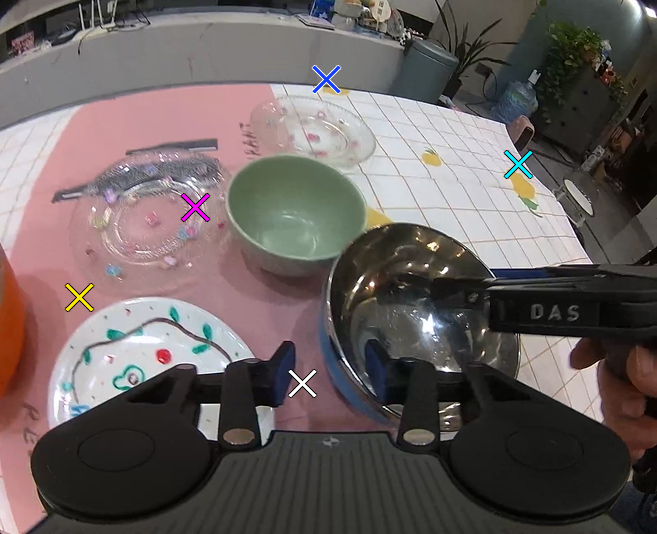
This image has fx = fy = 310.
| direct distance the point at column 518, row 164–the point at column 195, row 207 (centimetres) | 60.8 |
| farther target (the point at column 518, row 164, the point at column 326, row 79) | point at column 326, row 79 |
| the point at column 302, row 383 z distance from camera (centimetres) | 19.4 |
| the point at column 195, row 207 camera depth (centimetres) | 24.0 |
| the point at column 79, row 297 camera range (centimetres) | 17.1 |
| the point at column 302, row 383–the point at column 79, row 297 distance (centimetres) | 17.8 |
